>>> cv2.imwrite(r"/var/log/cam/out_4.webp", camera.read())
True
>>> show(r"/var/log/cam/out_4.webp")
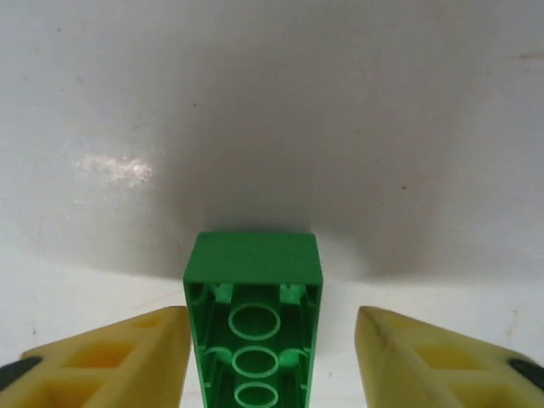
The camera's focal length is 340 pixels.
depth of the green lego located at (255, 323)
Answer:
About 8.3 centimetres
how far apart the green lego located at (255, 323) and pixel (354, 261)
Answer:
About 3.7 centimetres
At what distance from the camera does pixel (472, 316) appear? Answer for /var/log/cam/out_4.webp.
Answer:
About 11.3 centimetres
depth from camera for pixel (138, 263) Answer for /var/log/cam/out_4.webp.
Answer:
About 10.3 centimetres
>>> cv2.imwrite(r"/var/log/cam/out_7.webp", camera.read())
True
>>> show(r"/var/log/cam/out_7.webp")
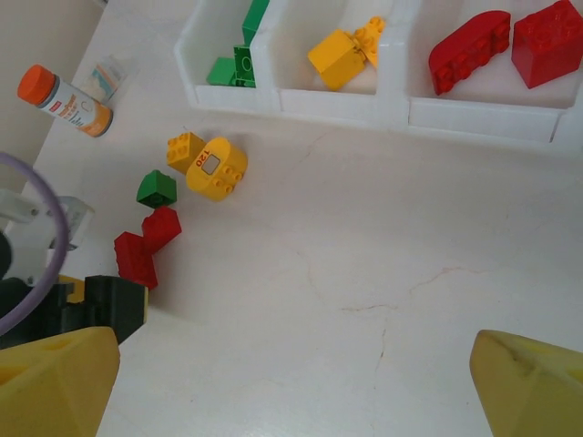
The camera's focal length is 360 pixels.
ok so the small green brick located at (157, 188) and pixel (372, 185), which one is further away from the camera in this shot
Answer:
The small green brick located at (157, 188)
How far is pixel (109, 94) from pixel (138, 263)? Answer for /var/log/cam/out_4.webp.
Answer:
About 5.1 centimetres
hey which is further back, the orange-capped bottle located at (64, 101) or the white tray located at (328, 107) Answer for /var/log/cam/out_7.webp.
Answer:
The orange-capped bottle
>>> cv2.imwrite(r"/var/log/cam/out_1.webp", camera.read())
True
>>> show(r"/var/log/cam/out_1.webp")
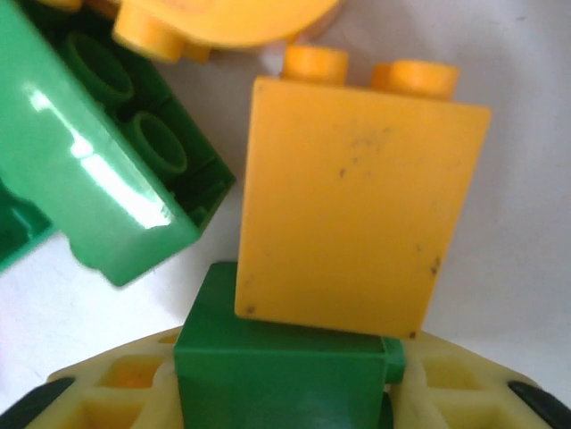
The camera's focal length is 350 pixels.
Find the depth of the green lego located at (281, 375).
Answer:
About 5.7 centimetres
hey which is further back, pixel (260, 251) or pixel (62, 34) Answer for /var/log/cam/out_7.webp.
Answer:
Pixel (62, 34)
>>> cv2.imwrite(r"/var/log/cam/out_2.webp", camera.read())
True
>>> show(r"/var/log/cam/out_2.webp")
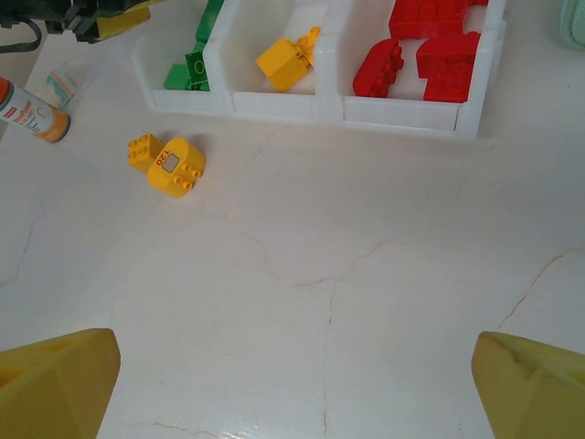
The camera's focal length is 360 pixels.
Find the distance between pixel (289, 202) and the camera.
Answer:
About 34.7 centimetres
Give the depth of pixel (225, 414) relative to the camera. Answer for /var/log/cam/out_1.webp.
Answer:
About 6.1 centimetres
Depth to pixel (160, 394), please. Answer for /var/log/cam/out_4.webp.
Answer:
About 7.1 centimetres
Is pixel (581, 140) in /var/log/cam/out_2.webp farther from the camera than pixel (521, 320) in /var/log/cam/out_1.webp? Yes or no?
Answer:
Yes
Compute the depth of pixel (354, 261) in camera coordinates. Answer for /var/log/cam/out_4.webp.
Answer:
About 10.1 centimetres
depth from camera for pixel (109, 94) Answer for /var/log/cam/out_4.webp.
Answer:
About 7.7 centimetres
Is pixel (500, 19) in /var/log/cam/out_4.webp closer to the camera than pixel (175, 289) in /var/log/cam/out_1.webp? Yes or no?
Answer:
Yes
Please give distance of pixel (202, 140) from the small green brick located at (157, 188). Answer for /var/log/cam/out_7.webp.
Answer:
About 7.3 centimetres
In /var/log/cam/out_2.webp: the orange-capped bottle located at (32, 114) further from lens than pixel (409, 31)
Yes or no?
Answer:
Yes
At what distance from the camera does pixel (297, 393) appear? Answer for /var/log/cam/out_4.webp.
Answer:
About 9.9 centimetres
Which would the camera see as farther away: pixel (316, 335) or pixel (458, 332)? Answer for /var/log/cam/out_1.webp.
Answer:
Pixel (458, 332)
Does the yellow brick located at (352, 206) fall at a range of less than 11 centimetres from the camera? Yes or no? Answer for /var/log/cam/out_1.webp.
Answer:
Yes
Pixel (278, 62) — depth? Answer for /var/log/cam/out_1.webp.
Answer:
About 7.2 centimetres
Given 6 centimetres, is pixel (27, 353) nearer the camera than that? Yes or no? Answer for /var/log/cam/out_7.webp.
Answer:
No
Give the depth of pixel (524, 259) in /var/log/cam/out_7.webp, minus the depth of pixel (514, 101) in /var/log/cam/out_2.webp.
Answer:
-5.4 centimetres
